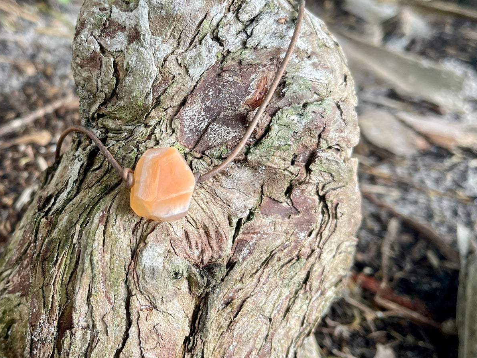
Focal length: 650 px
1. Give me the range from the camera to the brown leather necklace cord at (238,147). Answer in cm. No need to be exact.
23 centimeters.
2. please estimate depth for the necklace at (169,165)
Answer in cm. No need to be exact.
22 centimeters.
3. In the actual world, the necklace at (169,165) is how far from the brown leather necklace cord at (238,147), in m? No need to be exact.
0.03 meters.
